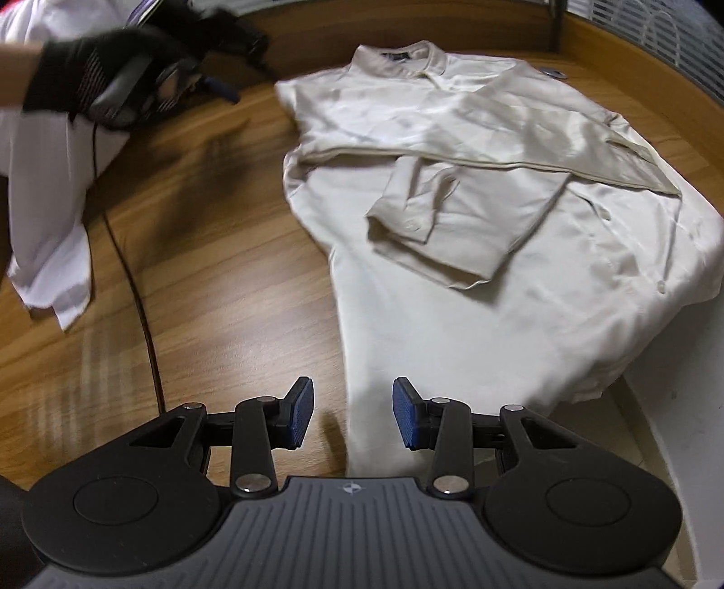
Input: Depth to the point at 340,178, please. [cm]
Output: It's about 30.6 cm away.
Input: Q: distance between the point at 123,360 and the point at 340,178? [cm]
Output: 25.5 cm or so.
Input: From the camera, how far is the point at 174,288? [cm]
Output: Its depth is about 26.5 cm.
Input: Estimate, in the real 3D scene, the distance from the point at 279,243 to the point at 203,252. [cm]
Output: Looks like 7.4 cm.
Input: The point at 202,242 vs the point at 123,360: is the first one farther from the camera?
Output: yes
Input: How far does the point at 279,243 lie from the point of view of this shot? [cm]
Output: About 27.3 cm.
